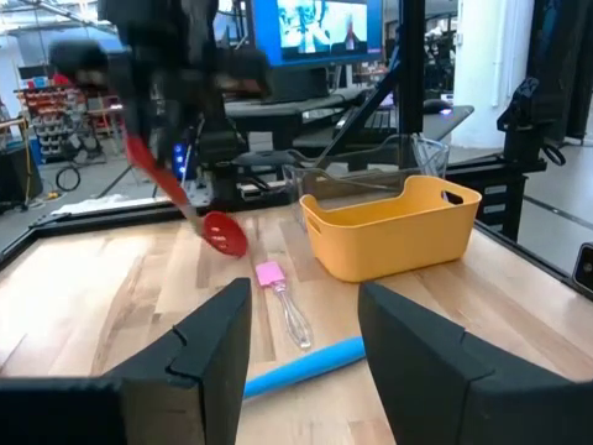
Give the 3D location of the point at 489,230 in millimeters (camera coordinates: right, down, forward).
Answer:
(280, 12, 600)

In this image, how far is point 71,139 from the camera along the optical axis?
389.6 centimetres

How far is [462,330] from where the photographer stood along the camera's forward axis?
0.077 m

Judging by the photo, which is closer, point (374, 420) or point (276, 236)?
point (374, 420)

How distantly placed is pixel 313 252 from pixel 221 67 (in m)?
0.310

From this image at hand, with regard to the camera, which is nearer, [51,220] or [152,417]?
[152,417]

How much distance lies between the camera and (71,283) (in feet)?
1.770

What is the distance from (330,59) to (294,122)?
0.615ft

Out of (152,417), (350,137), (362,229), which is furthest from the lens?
(350,137)

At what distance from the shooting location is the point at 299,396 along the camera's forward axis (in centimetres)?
33.8

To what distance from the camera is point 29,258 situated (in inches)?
24.88

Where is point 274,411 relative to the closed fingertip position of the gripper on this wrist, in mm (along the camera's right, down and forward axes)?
(-20, 134, 214)

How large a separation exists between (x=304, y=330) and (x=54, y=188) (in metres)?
3.825

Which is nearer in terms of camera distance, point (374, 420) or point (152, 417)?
point (152, 417)

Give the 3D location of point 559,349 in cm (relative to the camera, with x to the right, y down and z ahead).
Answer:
(23.3, 11.3, 36.9)

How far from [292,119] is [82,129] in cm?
371.1

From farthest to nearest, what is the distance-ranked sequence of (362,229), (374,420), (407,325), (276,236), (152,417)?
(276,236)
(362,229)
(374,420)
(407,325)
(152,417)

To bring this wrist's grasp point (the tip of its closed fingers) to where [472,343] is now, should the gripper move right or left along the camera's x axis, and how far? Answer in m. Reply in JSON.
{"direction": "right", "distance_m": 0.028}

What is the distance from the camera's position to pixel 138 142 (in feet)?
1.085

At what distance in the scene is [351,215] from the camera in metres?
0.593

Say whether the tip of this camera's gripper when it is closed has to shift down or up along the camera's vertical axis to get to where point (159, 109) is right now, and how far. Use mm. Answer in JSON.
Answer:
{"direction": "up", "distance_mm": 116}

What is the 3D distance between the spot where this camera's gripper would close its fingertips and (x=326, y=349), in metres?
0.276

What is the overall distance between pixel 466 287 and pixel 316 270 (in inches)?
7.03

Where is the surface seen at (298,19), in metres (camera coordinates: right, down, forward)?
(0.003, -0.489, 0.965)

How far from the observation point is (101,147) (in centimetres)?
406.2

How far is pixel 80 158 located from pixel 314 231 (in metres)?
4.172

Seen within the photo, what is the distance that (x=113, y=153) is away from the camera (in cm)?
409.4
